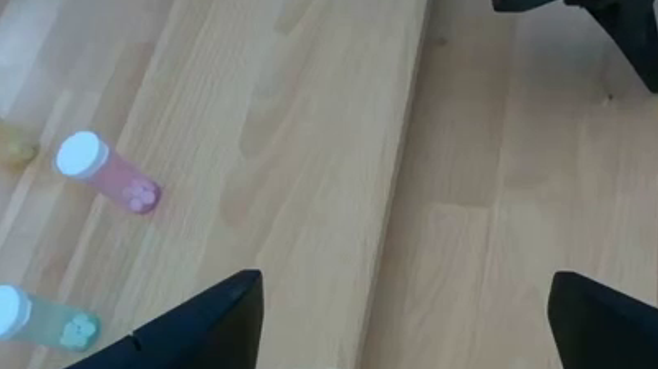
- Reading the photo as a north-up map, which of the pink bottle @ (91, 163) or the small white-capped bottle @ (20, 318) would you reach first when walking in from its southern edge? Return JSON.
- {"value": "the small white-capped bottle"}
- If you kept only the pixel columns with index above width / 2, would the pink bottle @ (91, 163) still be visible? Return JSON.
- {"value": "no"}
